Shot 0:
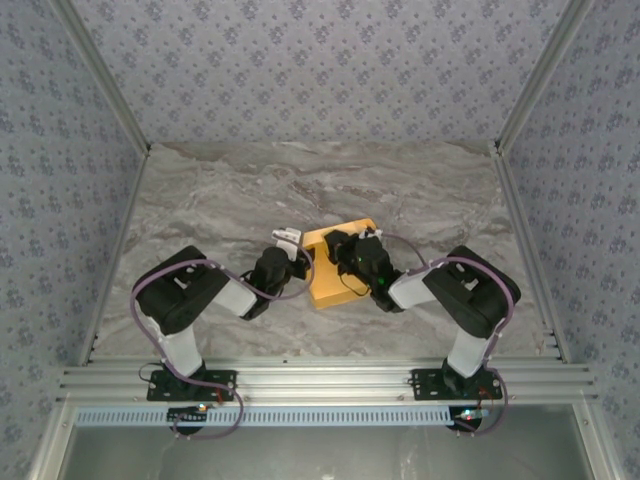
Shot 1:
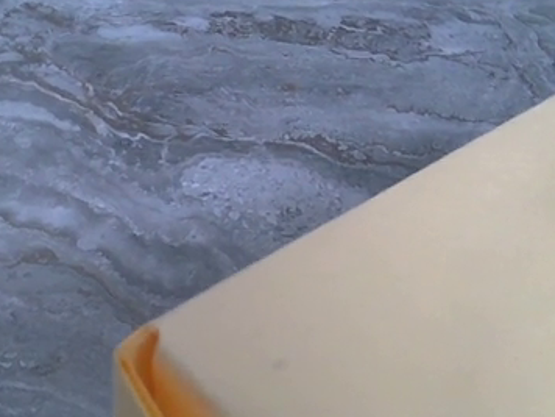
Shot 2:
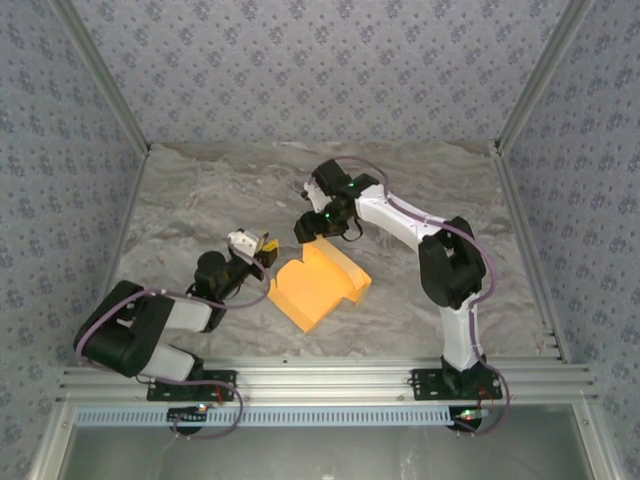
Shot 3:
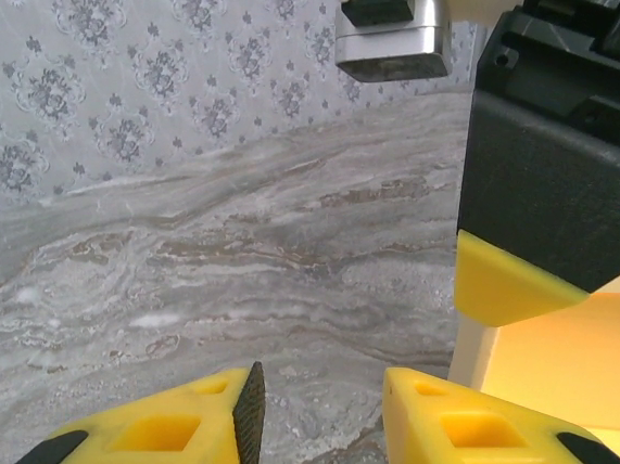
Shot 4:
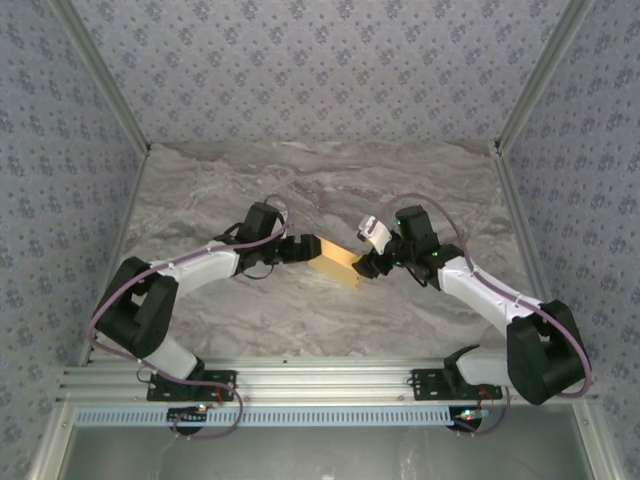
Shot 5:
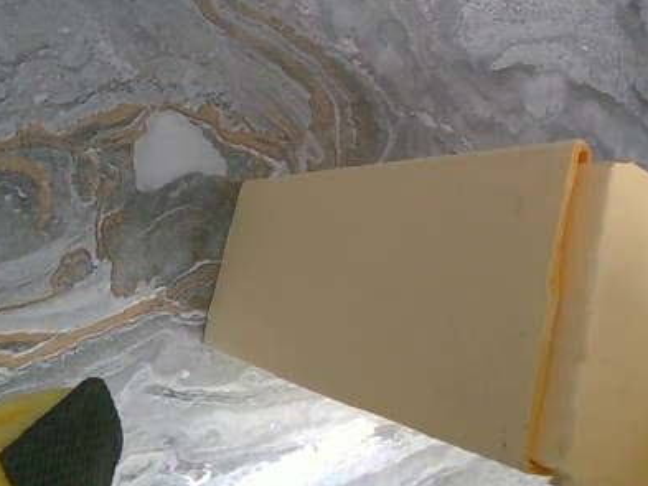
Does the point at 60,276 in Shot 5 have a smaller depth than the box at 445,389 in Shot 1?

nope

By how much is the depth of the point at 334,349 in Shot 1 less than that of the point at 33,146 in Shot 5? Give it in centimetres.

7.7 cm

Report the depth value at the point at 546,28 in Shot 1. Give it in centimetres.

~37.5 cm

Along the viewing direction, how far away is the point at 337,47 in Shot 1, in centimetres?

~31.2 cm

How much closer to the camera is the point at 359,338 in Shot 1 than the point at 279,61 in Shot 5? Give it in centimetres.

10.3 cm

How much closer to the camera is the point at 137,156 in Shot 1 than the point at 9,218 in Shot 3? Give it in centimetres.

19.7 cm

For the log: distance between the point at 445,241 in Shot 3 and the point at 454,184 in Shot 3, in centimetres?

~10.7 cm

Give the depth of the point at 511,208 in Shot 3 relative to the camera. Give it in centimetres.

~10.9 cm

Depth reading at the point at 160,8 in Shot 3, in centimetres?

~45.5 cm

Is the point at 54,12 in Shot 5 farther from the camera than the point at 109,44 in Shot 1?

nope

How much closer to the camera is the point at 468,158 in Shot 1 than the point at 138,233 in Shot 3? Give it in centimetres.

30.2 cm

